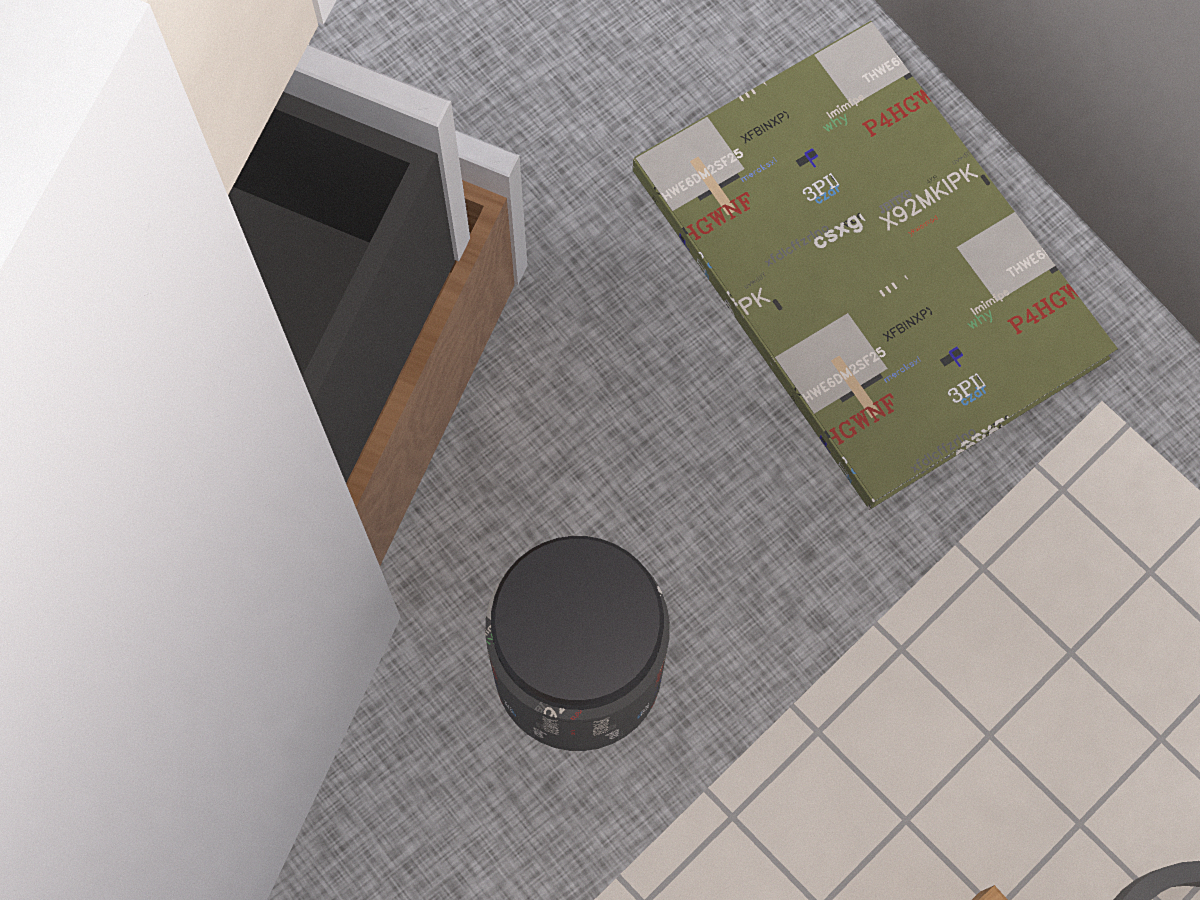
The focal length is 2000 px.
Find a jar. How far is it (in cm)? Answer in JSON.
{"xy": [577, 642], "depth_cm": 87.5}
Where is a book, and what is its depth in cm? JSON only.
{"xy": [872, 263], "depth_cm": 103.8}
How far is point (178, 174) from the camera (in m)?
0.48
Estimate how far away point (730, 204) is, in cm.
104.7
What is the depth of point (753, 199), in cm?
104.8
